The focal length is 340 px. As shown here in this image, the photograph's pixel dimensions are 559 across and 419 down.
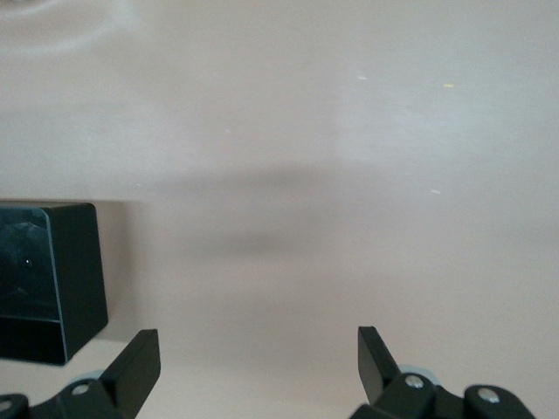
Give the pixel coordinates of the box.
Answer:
[52, 279]

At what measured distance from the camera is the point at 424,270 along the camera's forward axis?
0.471 meters

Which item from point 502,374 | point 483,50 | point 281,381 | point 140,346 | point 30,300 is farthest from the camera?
point 30,300

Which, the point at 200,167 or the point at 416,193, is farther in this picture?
the point at 200,167

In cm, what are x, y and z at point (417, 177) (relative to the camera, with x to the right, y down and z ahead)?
(18.2, -4.5, 45.2)

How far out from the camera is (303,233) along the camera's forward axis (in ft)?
1.631

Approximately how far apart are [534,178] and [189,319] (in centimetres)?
54.3

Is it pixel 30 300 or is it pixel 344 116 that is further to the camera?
pixel 30 300

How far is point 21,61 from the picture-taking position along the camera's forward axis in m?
0.542

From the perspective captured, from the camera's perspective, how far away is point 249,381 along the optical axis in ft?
1.841

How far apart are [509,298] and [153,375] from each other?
1.583 feet

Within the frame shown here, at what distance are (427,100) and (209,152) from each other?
0.309m

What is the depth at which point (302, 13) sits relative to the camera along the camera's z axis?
44.4cm

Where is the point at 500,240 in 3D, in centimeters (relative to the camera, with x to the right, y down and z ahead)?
(29.1, 3.9, 44.4)

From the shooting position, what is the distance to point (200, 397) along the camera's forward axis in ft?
1.926

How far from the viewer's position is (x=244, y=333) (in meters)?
0.547

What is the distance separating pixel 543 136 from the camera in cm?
41.3

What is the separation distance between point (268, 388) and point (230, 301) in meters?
0.160
